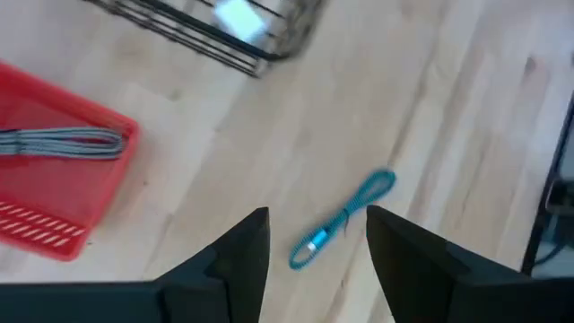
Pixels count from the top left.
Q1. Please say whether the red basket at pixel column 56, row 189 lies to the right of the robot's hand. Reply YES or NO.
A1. NO

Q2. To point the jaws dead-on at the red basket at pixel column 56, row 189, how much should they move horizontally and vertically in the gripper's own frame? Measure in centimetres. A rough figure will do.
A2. left: 22, then down: 5

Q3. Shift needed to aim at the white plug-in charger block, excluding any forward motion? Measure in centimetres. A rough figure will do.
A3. left: 6, then up: 9

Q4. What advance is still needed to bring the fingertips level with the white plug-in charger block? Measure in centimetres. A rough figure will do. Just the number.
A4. 21

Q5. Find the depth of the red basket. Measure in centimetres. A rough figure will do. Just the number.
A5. 25

